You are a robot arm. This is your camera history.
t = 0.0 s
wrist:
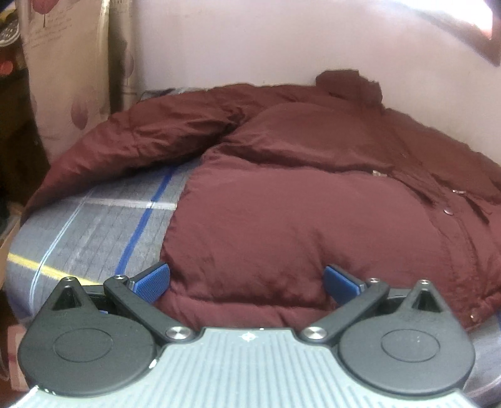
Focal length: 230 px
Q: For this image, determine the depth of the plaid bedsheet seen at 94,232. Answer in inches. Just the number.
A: 8.4
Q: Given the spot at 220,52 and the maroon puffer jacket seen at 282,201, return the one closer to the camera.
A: maroon puffer jacket seen at 282,201
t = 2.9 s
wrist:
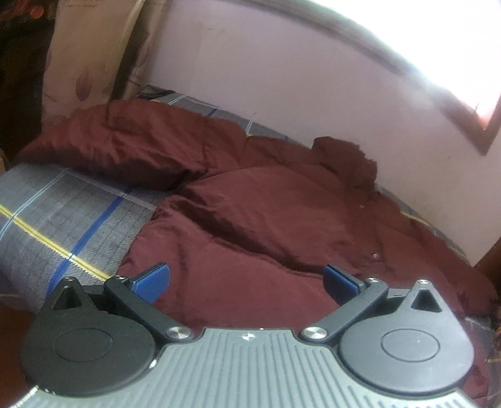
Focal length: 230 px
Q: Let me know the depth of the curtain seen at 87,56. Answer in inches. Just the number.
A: 14.1
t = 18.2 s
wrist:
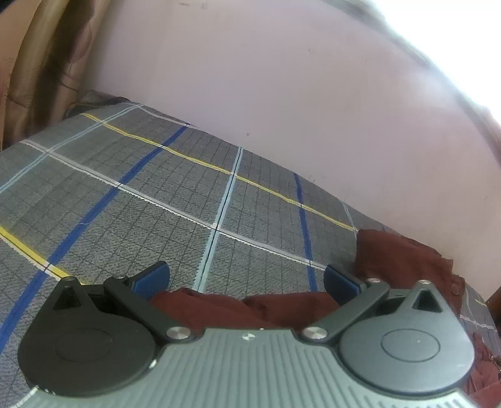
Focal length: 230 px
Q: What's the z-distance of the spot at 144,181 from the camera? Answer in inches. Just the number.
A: 9.2
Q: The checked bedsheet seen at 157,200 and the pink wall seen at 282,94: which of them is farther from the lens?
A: pink wall
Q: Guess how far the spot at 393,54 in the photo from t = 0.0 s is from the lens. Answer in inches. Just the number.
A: 18.0
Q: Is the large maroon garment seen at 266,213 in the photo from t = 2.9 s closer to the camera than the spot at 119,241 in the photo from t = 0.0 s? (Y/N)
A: N
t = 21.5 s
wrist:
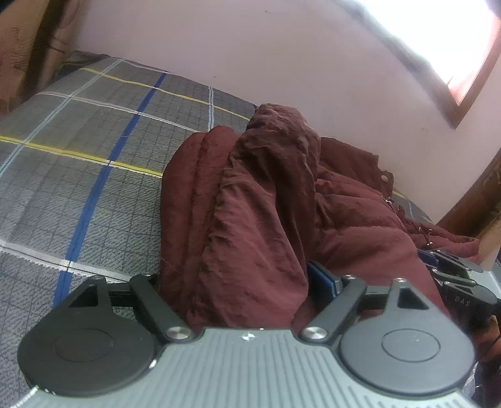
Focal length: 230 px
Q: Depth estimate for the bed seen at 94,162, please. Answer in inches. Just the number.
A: 7.4
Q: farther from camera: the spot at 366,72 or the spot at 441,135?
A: spot at 441,135
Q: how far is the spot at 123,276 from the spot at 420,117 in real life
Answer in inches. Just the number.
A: 32.1
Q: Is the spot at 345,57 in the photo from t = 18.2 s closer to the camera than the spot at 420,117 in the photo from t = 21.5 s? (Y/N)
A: Y
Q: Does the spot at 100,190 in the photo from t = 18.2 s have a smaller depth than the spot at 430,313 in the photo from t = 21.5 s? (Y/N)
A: N
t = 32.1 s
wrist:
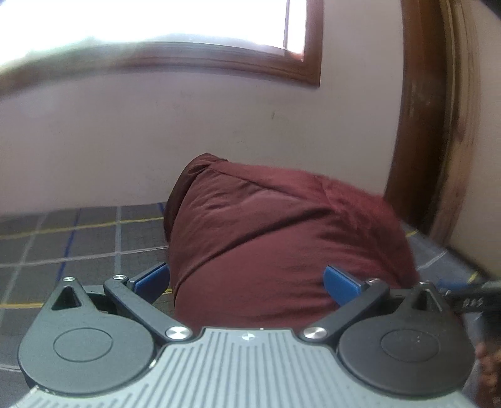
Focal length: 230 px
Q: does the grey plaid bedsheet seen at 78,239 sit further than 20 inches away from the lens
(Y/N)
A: N
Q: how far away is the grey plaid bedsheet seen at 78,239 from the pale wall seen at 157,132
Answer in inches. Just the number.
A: 11.9
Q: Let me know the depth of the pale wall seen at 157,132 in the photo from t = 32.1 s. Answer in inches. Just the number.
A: 19.9
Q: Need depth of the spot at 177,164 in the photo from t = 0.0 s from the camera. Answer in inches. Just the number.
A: 11.9
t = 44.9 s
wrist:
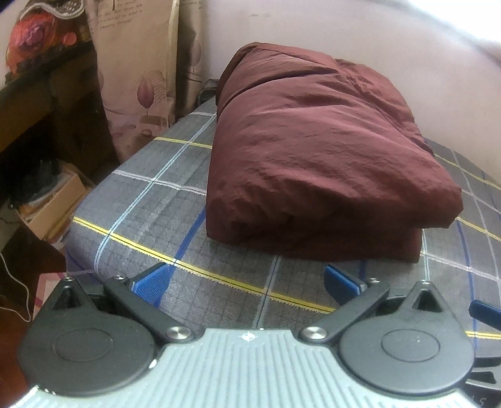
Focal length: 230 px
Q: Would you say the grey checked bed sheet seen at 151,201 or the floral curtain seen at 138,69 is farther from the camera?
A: floral curtain
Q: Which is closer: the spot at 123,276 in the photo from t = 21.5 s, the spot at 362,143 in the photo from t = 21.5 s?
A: spot at 123,276 in the photo from t = 21.5 s
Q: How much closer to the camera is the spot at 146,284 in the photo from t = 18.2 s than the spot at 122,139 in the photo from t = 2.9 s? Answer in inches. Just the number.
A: 6.7
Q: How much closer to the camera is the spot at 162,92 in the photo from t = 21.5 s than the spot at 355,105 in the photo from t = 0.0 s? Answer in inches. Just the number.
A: 2.7
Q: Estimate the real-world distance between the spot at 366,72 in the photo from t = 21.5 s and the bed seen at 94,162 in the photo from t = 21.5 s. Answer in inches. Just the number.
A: 23.7
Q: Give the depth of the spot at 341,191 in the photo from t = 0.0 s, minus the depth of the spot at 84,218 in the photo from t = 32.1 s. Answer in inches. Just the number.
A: -8.3
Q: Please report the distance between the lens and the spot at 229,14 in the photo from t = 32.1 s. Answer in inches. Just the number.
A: 18.1
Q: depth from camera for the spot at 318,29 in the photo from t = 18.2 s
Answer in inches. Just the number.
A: 11.7
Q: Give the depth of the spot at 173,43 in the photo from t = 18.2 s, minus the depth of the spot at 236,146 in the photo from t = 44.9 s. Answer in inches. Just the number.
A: 5.9
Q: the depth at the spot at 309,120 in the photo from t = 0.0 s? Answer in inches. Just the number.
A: 12.7
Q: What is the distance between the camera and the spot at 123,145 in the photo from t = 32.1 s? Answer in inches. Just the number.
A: 19.0
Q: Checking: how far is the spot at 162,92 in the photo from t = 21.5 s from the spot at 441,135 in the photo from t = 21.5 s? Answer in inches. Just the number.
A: 34.3
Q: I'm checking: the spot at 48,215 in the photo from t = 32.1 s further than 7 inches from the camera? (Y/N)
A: Y
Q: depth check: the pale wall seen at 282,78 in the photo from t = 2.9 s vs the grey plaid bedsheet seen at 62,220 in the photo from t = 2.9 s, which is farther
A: pale wall
